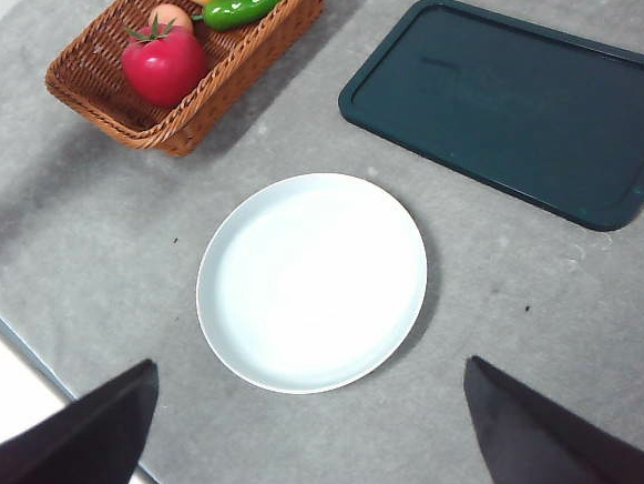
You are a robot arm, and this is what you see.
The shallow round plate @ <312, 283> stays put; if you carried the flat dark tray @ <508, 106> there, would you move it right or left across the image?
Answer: left
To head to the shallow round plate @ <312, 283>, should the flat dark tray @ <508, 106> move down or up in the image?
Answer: down
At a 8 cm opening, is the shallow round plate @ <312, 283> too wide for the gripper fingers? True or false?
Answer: true
